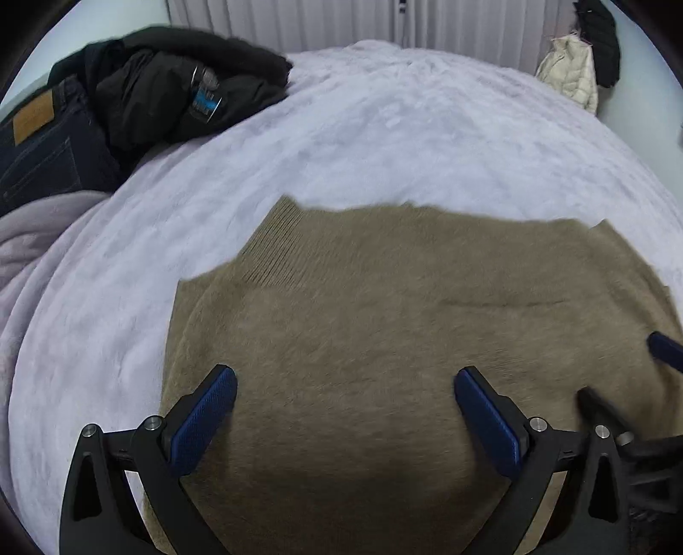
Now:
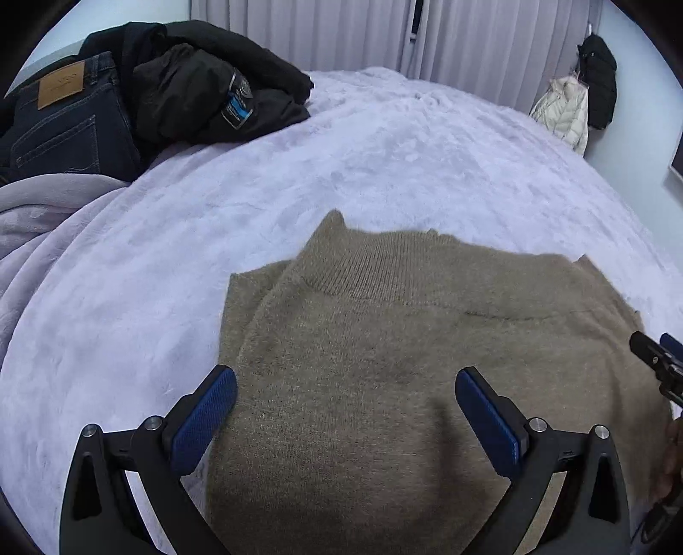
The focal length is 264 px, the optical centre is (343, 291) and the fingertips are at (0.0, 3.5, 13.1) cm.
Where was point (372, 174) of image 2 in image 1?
[343, 146]
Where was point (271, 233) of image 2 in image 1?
[228, 227]
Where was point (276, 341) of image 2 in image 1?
[211, 344]
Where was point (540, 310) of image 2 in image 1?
[548, 292]
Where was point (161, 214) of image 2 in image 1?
[134, 223]
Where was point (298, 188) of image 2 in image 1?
[262, 173]
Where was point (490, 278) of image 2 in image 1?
[480, 255]
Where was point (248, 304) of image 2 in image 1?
[190, 308]
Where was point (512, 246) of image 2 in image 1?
[515, 211]
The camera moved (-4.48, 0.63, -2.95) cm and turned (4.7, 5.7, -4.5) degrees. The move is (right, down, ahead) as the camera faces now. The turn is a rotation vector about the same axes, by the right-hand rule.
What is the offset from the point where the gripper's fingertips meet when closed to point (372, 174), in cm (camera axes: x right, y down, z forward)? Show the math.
Same point in image 1: (343, 146)
Lens distortion: large, but it has little effect on this depth
Corrected for the turn = (343, 146) rotated by (-4.7, -5.7, 4.5) degrees = (327, 172)
Parallax in x = 327 - 372 = -45 px
Pixels from centre = 327 - 343 = -16 px
Depth = (focal length * move right - pixels from centre * move ahead) / parallax = (264 * (-4.48) - (-16) * (-2.95)) / (-45) = (-1182.72 - 47.2) / (-45) = -1229.92 / (-45) = 27.3 cm
Right of the camera ≈ 3.2 cm
Down from the camera ≈ -13.1 cm
Offset = (right, down, depth) - fingertips = (3.2, -13.1, 27.3) - (0.0, 3.5, 13.1) = (3.2, -16.6, 14.2) cm
Would closing now pinch that exact spot? no
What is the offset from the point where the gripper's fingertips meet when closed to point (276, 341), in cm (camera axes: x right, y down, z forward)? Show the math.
Same point in image 1: (211, 344)
Lens distortion: too large to triangulate
Estimated depth ≈ 13.7 cm
Right of the camera ≈ -3.6 cm
Down from the camera ≈ 2.7 cm
Offset = (right, down, depth) - fingertips = (-3.6, 2.7, 13.7) - (0.0, 3.5, 13.1) = (-3.6, -0.8, 0.6) cm
Would closing now pinch that exact spot? maybe
